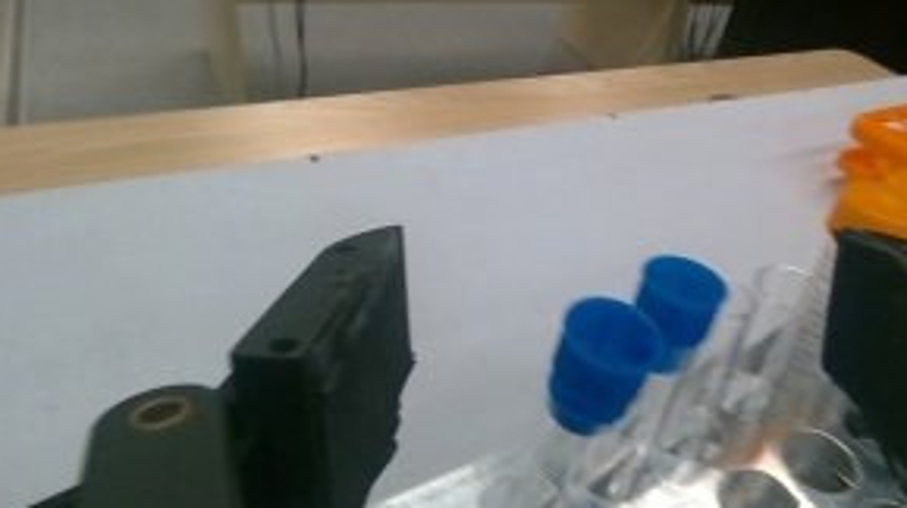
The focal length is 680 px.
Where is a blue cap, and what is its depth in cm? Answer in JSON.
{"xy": [610, 343], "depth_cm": 11.0}
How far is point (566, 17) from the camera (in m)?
2.337
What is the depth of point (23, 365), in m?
0.233
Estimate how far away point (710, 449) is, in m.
0.162
